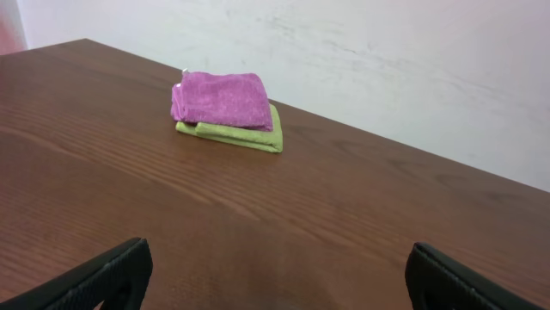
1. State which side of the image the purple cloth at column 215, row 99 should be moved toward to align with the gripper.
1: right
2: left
1: right
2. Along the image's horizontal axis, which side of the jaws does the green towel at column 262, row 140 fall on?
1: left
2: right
1: left
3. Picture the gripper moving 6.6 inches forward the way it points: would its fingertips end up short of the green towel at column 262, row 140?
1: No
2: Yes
2: Yes
